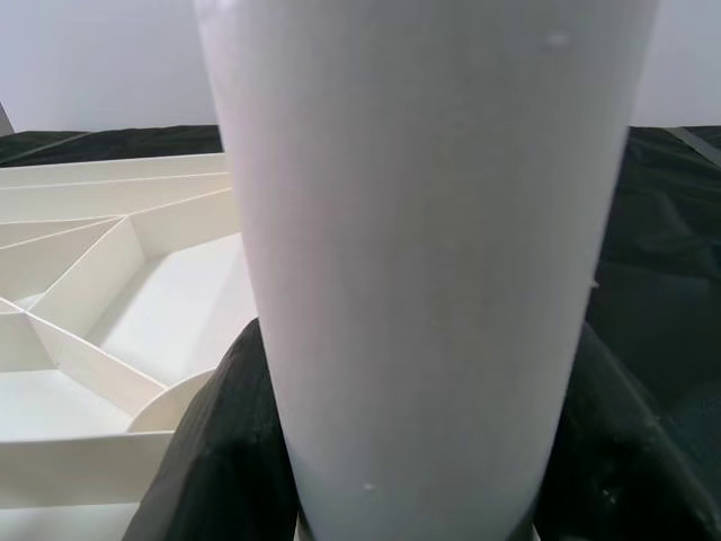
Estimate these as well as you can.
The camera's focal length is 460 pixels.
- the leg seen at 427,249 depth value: 2 inches
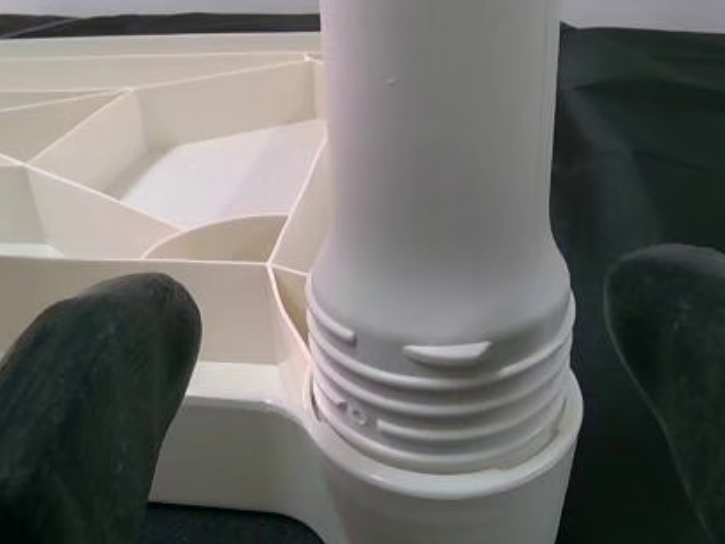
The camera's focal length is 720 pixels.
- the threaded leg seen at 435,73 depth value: 4 inches
